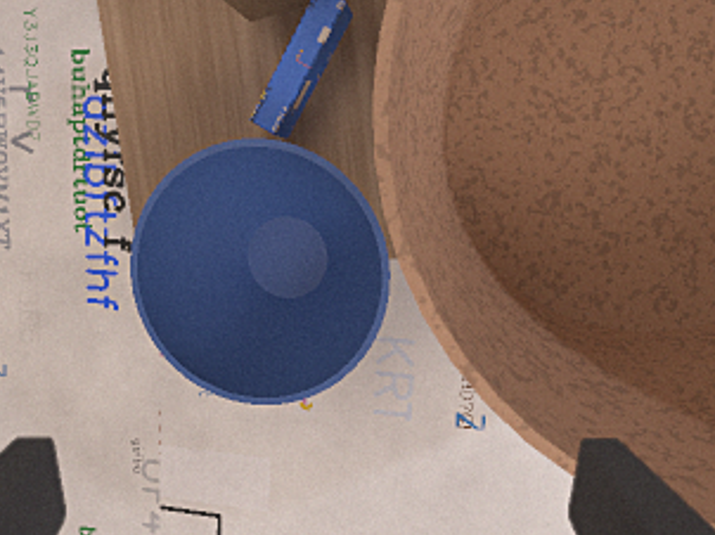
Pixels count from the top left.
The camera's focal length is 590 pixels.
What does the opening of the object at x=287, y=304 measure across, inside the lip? approximately 102 millimetres
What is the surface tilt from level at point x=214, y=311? approximately 56 deg
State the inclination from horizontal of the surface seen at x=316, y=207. approximately 52 deg
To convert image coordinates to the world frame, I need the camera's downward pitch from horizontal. approximately 78 deg
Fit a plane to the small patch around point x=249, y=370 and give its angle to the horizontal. approximately 65 deg
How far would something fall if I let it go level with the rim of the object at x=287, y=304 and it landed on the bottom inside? approximately 52 millimetres
